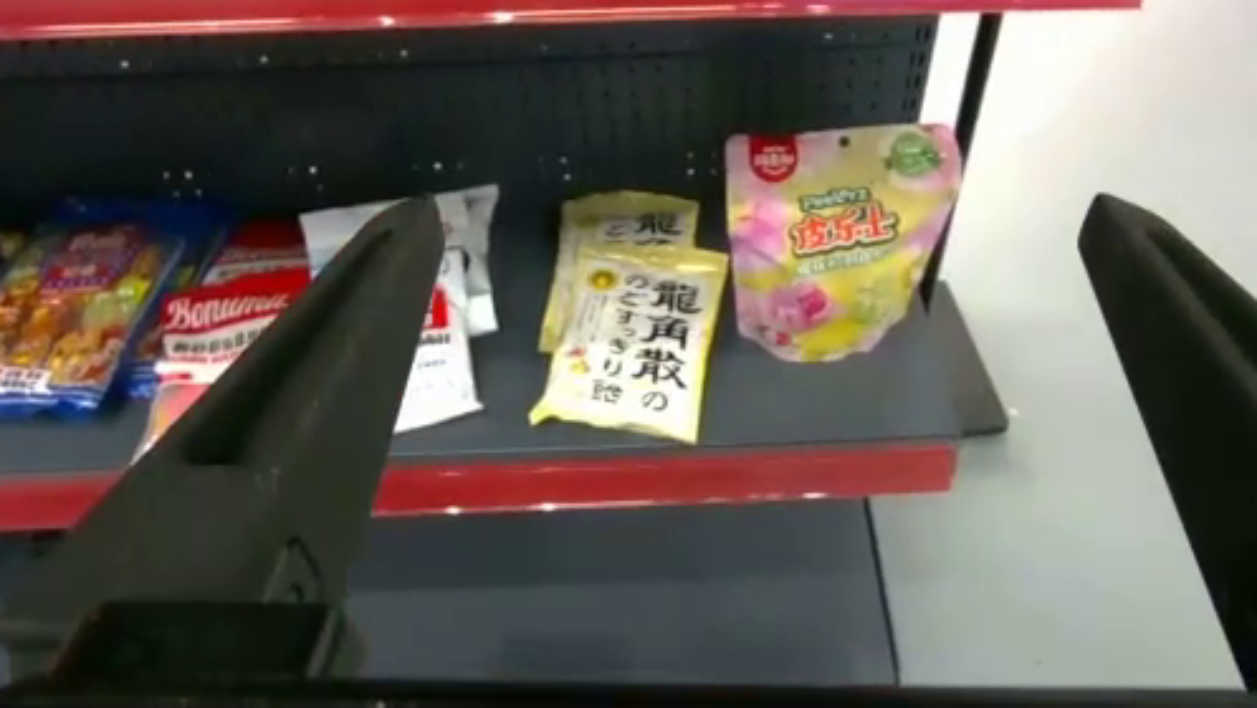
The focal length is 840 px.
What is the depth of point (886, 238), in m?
0.618
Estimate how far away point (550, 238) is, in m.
0.800
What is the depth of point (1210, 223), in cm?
157.6
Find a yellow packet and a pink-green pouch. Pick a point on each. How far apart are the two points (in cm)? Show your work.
Yellow packet: pixel (636, 345), depth ≈ 67.0 cm
Pink-green pouch: pixel (843, 241), depth ≈ 61.6 cm
Offset across the image ≈ 17.7 cm
Depth offset = 67.0 - 61.6 = 5.4 cm
Distance = sqrt(offset across the image^2 + depth offset^2) = sqrt(17.7^2 + 5.4^2) = 18.5 cm
